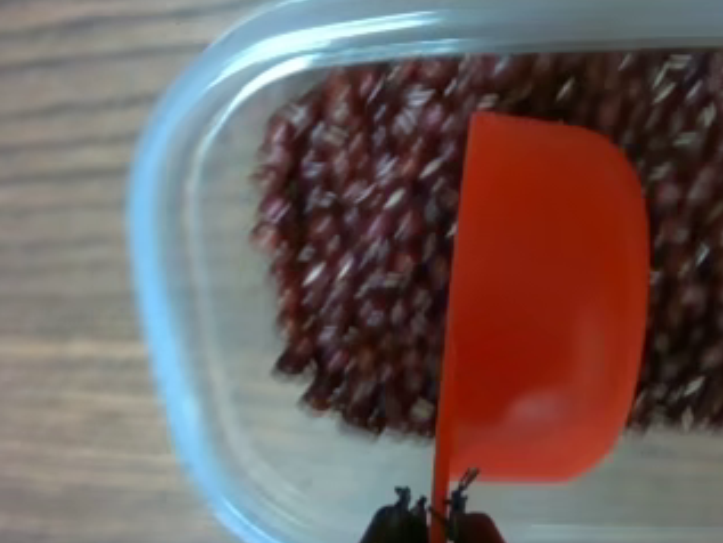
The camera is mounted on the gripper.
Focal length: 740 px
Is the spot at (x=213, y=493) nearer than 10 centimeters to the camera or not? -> no
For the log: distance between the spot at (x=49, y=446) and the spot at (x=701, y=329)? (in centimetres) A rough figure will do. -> about 20 centimeters
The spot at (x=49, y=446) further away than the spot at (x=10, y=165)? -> yes
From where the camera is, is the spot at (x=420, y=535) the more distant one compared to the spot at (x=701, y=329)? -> no
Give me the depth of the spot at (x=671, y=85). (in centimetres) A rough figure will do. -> about 15 centimeters
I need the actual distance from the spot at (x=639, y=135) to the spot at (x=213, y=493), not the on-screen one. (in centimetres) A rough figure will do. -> about 17 centimeters
